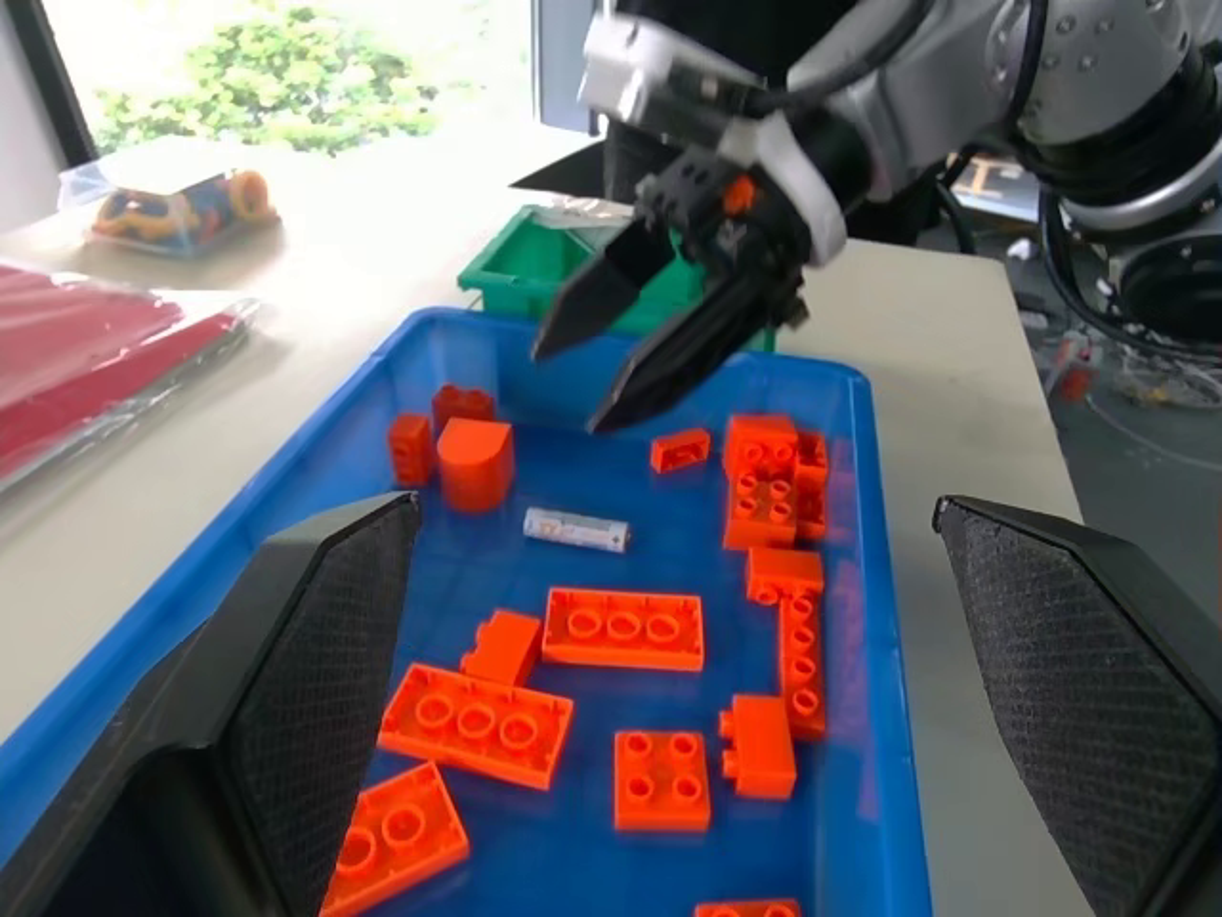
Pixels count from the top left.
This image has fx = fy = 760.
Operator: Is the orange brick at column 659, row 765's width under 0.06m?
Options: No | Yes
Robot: Yes
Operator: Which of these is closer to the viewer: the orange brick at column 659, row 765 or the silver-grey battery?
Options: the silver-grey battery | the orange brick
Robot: the orange brick
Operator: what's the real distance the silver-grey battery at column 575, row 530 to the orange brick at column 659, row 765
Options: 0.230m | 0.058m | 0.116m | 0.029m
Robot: 0.116m
